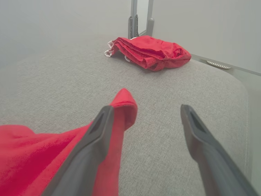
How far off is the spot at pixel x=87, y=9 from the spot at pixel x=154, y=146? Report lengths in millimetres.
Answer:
802
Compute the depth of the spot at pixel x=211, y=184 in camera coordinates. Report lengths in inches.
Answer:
2.4
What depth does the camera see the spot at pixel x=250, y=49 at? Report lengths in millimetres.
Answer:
796
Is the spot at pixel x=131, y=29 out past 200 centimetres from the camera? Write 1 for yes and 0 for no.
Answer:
0
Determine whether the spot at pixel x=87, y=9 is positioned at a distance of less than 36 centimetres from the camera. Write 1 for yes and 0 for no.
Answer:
0
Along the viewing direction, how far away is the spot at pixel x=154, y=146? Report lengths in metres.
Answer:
0.227
